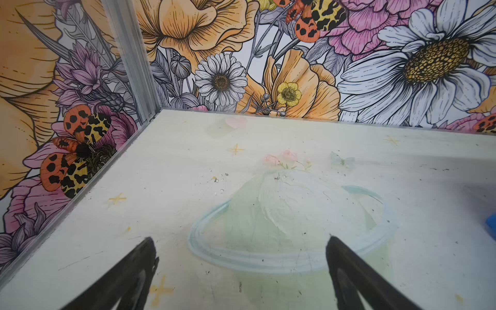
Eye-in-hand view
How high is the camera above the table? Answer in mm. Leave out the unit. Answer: 209
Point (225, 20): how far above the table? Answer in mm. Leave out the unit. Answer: 176
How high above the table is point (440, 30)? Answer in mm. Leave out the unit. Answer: 176
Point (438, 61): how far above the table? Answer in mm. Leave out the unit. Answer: 127
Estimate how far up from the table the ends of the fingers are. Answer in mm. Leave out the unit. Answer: 110
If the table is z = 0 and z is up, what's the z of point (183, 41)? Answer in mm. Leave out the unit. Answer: 136
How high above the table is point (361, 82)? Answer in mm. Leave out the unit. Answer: 79
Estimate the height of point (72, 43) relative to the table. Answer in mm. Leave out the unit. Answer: 151
